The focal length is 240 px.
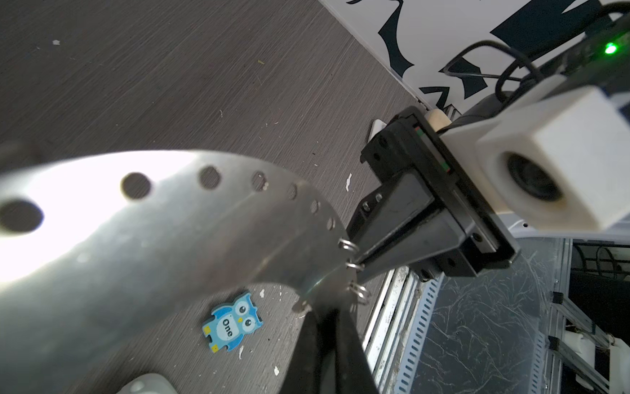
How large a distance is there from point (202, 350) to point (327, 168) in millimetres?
321

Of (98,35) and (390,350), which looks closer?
(98,35)

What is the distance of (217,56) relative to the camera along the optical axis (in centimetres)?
40.7

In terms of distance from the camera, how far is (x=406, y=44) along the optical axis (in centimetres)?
54.6

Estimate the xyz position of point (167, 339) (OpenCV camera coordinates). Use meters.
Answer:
(-0.189, 0.171, 0.327)

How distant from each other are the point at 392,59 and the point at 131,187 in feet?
2.22

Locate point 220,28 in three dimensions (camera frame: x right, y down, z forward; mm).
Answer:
(-162, -274, 417)

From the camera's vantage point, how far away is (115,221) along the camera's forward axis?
49 mm

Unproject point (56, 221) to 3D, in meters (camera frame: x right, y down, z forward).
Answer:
(-0.045, 0.004, 0.045)

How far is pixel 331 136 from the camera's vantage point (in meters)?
0.46

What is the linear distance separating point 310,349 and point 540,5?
602 millimetres

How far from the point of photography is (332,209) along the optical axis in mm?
81

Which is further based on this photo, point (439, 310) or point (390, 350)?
point (439, 310)

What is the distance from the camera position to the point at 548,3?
373 millimetres

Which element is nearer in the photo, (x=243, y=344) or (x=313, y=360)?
(x=313, y=360)

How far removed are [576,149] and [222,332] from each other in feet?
1.25

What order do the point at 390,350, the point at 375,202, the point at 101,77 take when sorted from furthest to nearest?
1. the point at 390,350
2. the point at 101,77
3. the point at 375,202

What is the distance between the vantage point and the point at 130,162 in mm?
50

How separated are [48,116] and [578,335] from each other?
1.20 metres

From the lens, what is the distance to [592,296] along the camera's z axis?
0.70 metres

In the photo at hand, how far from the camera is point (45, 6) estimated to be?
0.33 meters

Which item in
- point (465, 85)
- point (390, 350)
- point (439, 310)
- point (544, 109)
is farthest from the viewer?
point (465, 85)

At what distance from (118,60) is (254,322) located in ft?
1.31
